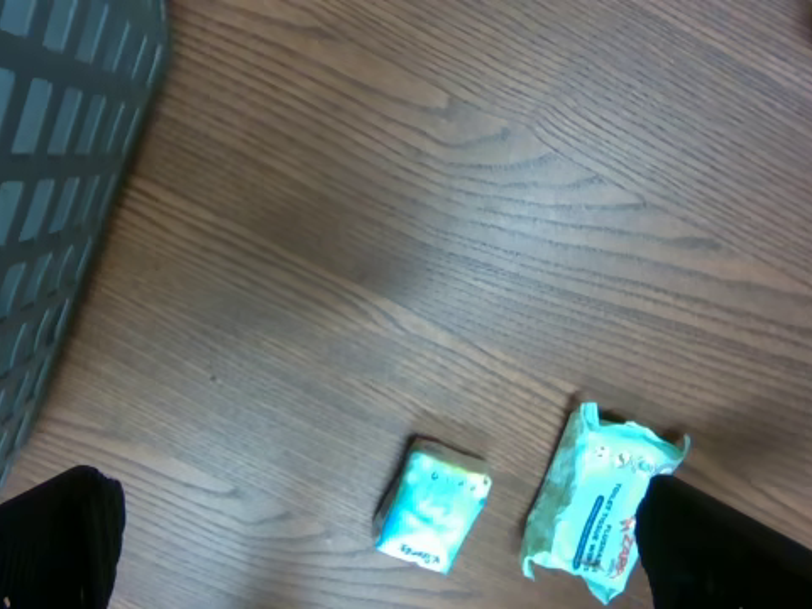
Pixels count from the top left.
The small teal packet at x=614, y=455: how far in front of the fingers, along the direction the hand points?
It's 190 millimeters.
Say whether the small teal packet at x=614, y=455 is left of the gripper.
no
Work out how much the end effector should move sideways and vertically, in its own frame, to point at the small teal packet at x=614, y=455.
It's 147 millimeters right and 158 millimeters down in the gripper's frame.
